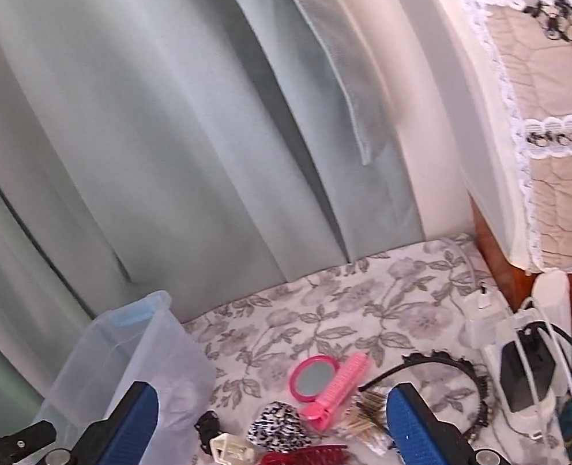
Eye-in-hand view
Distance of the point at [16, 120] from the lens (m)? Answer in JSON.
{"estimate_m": 0.442}

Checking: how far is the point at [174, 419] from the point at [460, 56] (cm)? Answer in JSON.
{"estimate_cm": 52.4}

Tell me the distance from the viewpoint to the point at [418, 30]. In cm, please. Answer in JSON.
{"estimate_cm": 34.7}

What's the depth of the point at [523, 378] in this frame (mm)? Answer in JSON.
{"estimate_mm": 217}

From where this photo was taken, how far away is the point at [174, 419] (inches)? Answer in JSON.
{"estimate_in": 16.0}

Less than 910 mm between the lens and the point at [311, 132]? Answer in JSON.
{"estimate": true}

